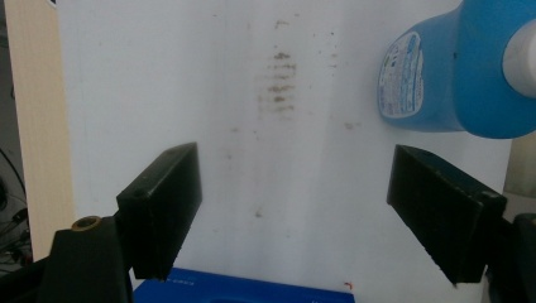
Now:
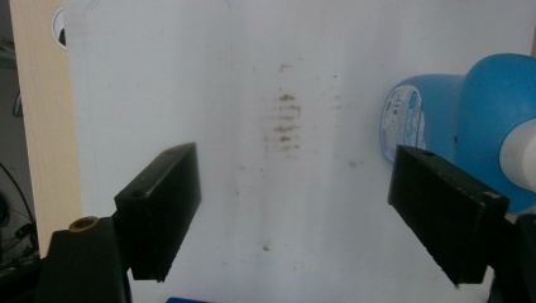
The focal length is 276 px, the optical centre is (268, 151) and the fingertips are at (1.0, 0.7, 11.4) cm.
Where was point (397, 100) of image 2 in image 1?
[396, 52]
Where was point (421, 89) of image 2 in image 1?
[420, 30]
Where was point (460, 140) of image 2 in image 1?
[460, 55]
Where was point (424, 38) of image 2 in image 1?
out of view
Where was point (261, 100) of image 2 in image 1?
[255, 59]
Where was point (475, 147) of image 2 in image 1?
[477, 59]
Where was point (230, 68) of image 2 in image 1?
[224, 26]
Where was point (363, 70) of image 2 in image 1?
[361, 26]
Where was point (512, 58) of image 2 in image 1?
out of view
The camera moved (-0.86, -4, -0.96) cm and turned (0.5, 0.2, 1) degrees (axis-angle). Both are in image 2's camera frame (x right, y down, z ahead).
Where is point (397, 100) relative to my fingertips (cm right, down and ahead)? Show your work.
Same point in image 1: (396, 52)
Lens distortion: small
Corrected for the turn = (396, 52) rotated by (-0.5, -0.2, -1) degrees = (393, 53)
Parallax in y = 53 − 100 = -47 px
Pixels from centre = 53 − 151 = -98 px
Depth = (focal length × move down − pixels from centre × move ahead) ÷ parallax = (276 × (-4) − (-98) × (-0.96)) ÷ (-47) = (-1104 − 94.08) ÷ (-47) = -1198.08 ÷ (-47) = 25.5 cm
Right of the camera ≈ 12.1 cm
Down from the camera ≈ -4.8 cm
From the fingertips = (right, down, depth) − fingertips = (12.1, -4.8, 25.5) − (1.0, 0.7, 11.4) = (11.1, -5.5, 14.1) cm
Between the fingers? no
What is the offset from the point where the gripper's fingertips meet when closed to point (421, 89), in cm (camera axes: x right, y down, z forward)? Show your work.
Same point in image 1: (420, 30)
Lens distortion: small
Corrected for the turn = (420, 30) rotated by (-0.5, -0.2, -1) degrees = (416, 30)
Parallax in y = 30 − 89 = -59 px
Pixels from centre = 30 − 151 = -121 px
Depth = (focal length × move down − pixels from centre × move ahead) ÷ parallax = (276 × (-4) − (-121) × (-0.96)) ÷ (-59) = (-1104 − 116.16) ÷ (-59) = -1220.16 ÷ (-59) = 20.7 cm
Right of the camera ≈ 11.6 cm
Down from the camera ≈ -4.8 cm
From the fingertips = (right, down, depth) − fingertips = (11.6, -4.8, 20.7) − (1.0, 0.7, 11.4) = (10.6, -5.5, 9.3) cm
Between the fingers? no
